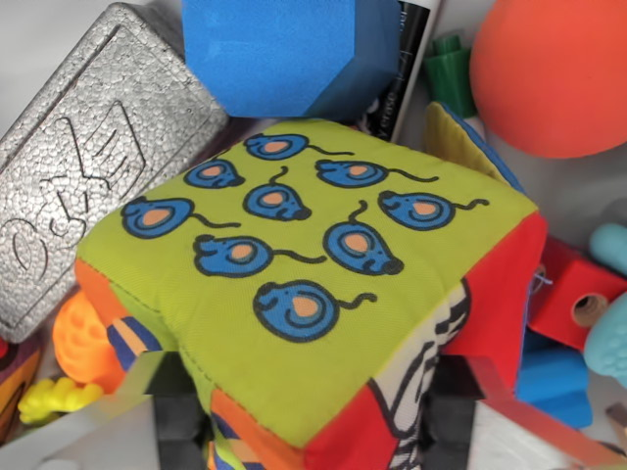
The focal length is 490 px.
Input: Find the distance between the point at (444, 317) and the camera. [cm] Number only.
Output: 8.5
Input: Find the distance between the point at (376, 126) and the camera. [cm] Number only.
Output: 17.6
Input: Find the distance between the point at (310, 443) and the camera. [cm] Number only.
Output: 6.8
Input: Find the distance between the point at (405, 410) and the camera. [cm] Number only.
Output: 8.2
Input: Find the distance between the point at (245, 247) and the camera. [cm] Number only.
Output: 9.4
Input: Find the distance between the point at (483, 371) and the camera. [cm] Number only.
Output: 9.1
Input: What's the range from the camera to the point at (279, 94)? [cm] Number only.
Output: 13.4
